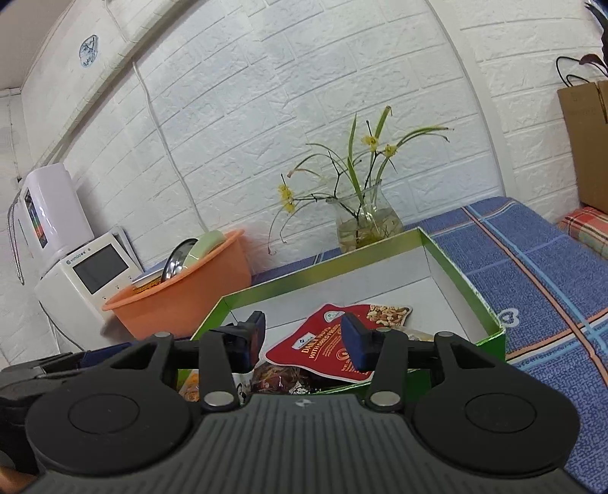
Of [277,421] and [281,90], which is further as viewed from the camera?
[281,90]

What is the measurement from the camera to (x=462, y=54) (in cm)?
37.7

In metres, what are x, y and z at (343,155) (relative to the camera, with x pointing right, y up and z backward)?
(0.075, 0.176, -0.523)

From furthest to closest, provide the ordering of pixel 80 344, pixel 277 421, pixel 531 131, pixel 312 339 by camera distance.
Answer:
pixel 80 344 → pixel 531 131 → pixel 312 339 → pixel 277 421

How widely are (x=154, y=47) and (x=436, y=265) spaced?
769 millimetres

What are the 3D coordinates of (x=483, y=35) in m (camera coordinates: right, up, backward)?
(0.349, 0.414, -0.351)

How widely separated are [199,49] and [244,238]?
1.517 ft

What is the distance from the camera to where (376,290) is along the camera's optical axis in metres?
0.34

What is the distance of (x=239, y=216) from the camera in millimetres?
626

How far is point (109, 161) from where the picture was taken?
660 millimetres

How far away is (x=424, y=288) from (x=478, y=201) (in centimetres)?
30.0

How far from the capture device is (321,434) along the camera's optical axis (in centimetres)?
4.6

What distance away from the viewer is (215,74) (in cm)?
51.1

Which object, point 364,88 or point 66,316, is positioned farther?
point 66,316

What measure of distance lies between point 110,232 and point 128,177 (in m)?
0.19

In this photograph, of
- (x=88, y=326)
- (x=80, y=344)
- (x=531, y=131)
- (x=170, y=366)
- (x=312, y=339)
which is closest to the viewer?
(x=170, y=366)

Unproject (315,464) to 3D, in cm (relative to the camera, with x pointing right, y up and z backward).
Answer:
(0.2, -3.7, -3.8)

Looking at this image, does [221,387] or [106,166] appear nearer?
[221,387]

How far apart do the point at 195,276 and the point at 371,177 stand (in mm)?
318

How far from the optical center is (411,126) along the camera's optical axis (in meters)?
0.47

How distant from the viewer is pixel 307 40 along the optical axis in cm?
44.6

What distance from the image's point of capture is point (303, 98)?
1.632 feet

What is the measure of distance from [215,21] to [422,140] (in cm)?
51.9
